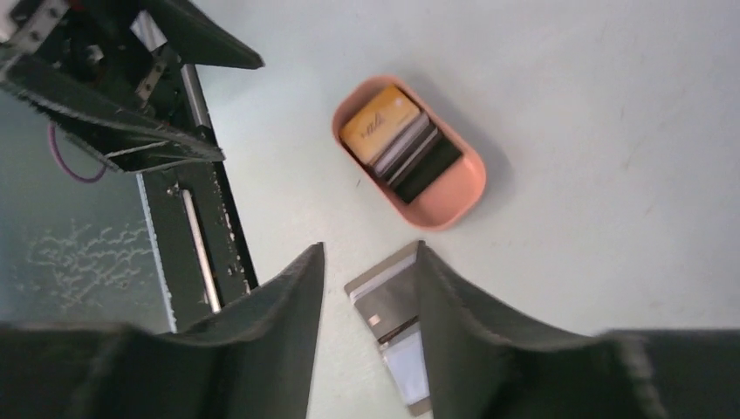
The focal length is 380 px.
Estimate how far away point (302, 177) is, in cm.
48.5
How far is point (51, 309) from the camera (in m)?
0.565
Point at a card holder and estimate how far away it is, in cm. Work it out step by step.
Location: (433, 211)
Opposite edges: (350, 94), (466, 211)
Span in the image = sqrt((466 - 350)^2 + (211 - 94)^2) = 165 px
True span: about 19.0 cm
Depth = focal length * true span / span in the image = 380 * 19.0 / 165 = 43.8 cm
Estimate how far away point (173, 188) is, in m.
0.535
